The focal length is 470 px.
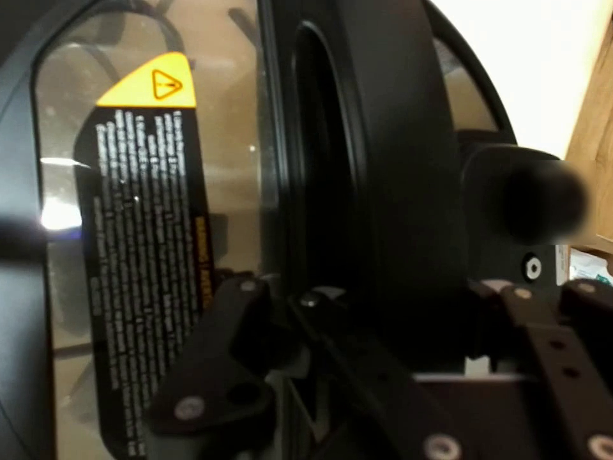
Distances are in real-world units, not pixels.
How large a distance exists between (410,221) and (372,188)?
0.01 meters

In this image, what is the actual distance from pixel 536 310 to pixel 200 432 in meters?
0.09

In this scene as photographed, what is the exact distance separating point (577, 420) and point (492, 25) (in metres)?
0.36

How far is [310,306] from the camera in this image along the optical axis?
120mm

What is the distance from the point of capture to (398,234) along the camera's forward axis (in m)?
0.13

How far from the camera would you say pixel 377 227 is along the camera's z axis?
4.92 inches

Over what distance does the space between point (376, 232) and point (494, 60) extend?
0.31 meters

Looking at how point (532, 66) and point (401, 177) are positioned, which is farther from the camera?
point (532, 66)

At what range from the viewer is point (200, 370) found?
9.8 cm

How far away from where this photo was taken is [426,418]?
76 millimetres

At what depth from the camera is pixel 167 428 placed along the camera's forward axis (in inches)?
3.29

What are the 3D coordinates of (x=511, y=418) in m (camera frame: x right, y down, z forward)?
(0.038, 0.035, 0.085)

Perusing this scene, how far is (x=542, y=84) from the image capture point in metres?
0.37

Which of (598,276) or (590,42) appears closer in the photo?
(590,42)

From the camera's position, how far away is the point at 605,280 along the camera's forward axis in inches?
28.19

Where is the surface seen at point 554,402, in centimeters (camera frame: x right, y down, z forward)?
(4.4, 3.1, 8.1)

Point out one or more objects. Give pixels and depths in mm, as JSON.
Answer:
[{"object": "lid", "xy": [391, 140], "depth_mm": 127}]

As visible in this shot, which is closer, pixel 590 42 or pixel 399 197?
pixel 399 197
